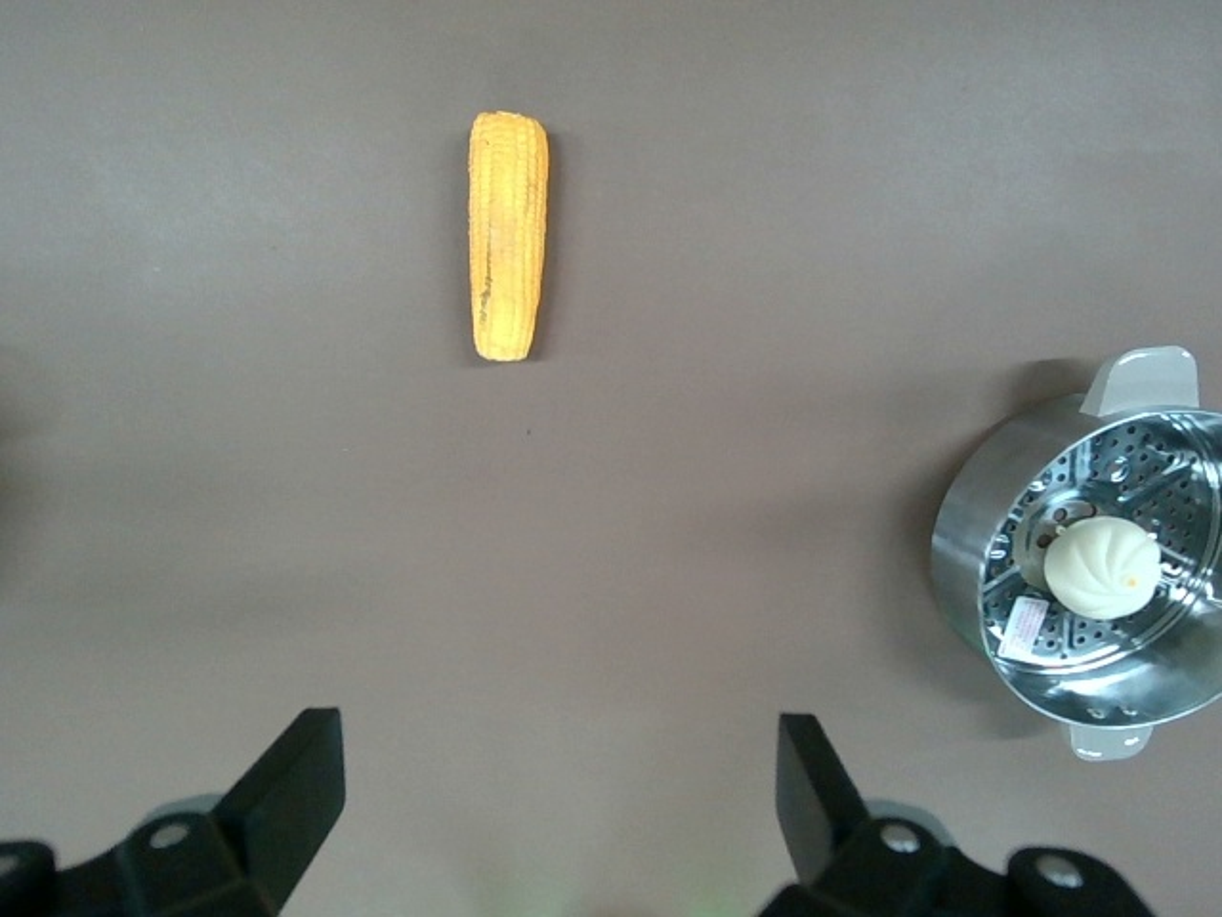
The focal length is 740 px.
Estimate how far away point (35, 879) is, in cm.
9.6
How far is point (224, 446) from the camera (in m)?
0.536
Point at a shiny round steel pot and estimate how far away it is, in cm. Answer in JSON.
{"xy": [1127, 449], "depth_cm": 55.5}
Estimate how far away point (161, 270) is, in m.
0.502
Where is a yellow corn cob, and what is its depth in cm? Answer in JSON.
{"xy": [506, 161], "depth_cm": 44.8}
